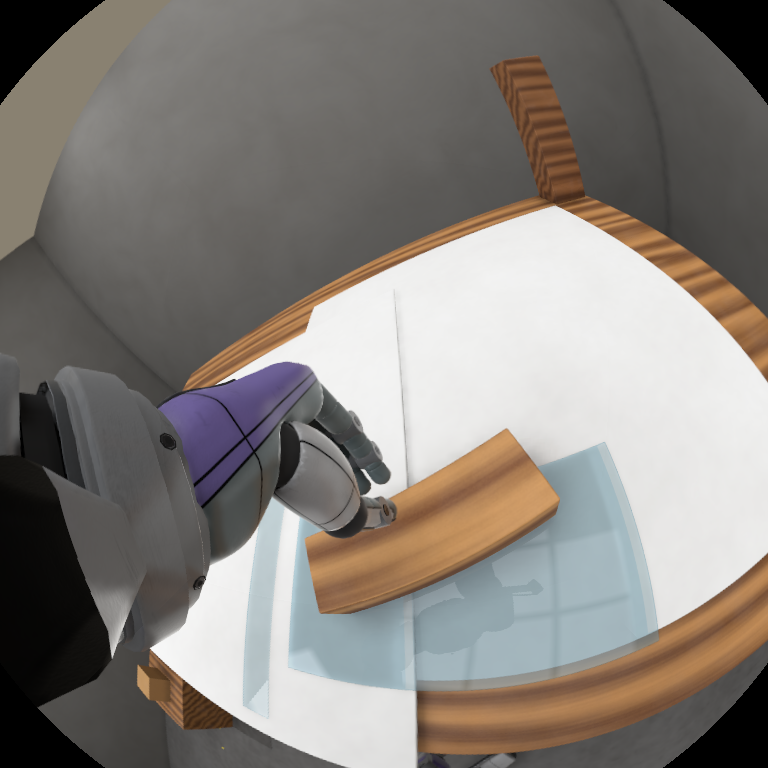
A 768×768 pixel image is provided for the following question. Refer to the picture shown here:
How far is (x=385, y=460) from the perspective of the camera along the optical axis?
0.331 metres

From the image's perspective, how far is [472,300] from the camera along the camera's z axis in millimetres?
449

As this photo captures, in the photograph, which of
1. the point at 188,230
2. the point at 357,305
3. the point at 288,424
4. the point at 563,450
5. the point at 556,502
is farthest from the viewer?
the point at 188,230

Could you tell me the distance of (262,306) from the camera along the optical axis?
151.2 cm

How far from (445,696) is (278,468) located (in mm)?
267

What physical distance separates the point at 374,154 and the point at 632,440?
1320 millimetres

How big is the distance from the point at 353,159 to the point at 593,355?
1.230 metres

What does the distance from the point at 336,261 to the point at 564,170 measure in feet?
3.655

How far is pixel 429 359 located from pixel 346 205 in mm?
1092

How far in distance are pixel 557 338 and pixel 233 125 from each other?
1487mm

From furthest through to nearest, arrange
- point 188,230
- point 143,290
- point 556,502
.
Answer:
point 143,290 > point 188,230 > point 556,502

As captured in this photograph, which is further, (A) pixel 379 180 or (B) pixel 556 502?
(A) pixel 379 180

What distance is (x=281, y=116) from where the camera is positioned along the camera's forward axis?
2.579ft

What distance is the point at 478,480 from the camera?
0.212 metres

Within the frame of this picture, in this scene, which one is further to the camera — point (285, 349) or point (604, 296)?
point (285, 349)

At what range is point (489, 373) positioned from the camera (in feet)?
1.118

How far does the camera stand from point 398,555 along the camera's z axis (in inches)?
7.87

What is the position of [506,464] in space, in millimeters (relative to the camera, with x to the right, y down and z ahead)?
(98, 64, 208)

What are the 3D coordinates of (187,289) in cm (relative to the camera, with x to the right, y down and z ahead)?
(-118.5, -57.0, 137.8)

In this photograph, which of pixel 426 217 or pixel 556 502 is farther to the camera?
pixel 426 217

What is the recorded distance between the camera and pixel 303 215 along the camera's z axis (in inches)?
45.41

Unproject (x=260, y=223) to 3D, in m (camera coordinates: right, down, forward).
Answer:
(-0.605, -0.787, 1.160)

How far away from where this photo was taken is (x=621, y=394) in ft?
0.755
